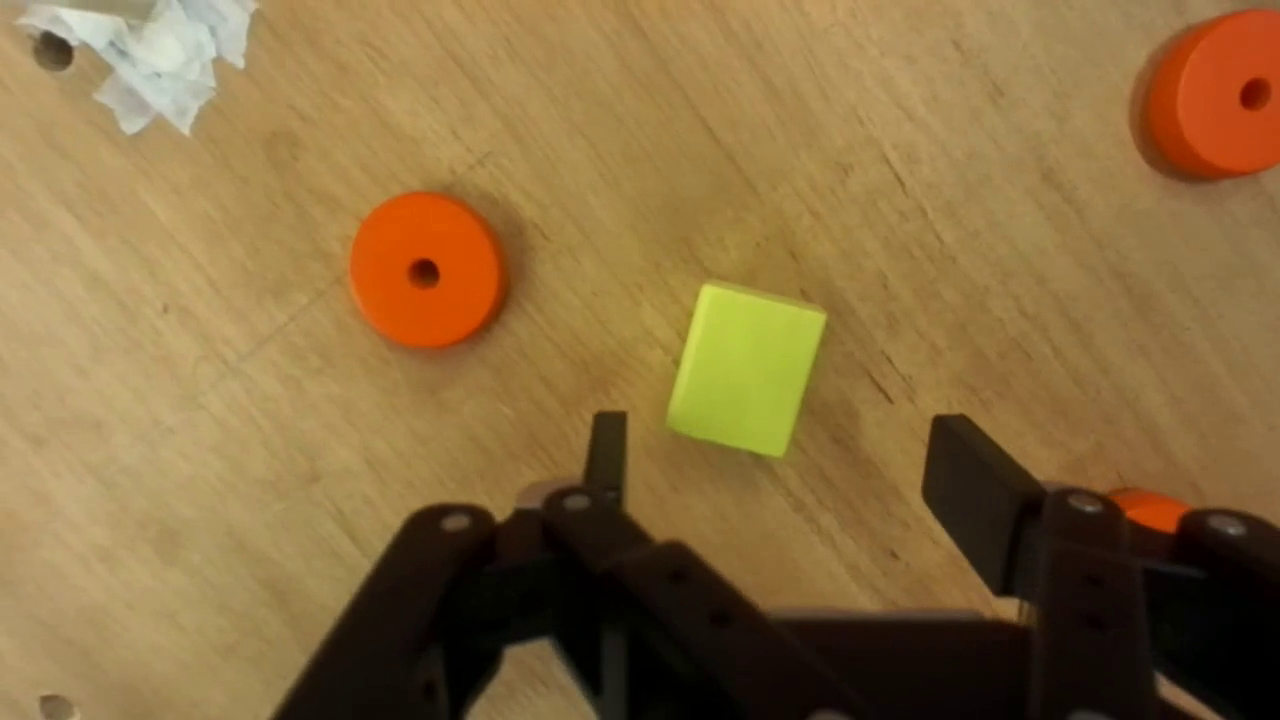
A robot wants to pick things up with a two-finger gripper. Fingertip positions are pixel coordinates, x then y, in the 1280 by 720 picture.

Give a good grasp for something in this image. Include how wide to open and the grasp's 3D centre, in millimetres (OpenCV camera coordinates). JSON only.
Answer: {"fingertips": [[632, 331], [830, 378]], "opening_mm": 51, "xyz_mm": [22, -2, 182]}

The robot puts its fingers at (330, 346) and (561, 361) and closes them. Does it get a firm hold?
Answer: No

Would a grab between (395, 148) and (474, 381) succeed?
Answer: Yes

